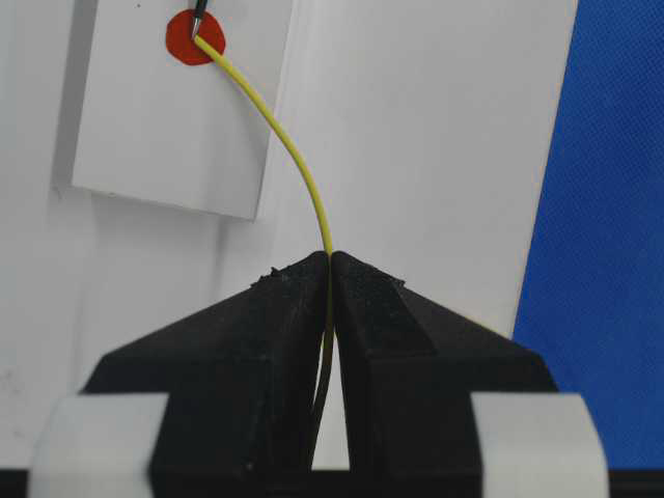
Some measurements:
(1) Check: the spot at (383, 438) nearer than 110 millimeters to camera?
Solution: Yep
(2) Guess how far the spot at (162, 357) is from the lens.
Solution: About 77 millimeters.
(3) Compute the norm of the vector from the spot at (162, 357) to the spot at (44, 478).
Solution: Straight line: 19 millimeters.
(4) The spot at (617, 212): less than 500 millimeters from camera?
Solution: Yep
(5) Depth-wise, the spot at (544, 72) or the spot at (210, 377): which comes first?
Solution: The spot at (210, 377), I think.
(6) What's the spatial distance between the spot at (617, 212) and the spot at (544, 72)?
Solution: Around 54 millimeters.
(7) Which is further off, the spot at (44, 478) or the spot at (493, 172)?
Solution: The spot at (493, 172) is the more distant one.
